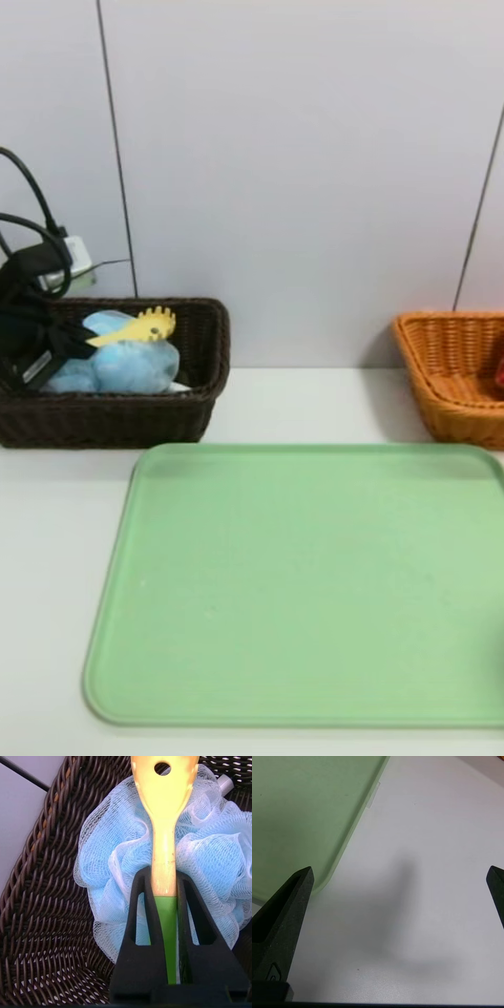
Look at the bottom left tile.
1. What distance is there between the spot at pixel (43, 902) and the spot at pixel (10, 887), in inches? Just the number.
1.1
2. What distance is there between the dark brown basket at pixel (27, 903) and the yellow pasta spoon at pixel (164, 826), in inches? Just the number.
4.9
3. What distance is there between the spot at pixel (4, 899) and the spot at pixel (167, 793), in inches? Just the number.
5.8
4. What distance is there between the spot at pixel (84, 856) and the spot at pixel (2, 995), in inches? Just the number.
5.0
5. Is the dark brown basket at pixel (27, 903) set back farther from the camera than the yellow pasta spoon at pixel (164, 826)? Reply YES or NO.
YES
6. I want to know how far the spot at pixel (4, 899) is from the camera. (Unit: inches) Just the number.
7.3
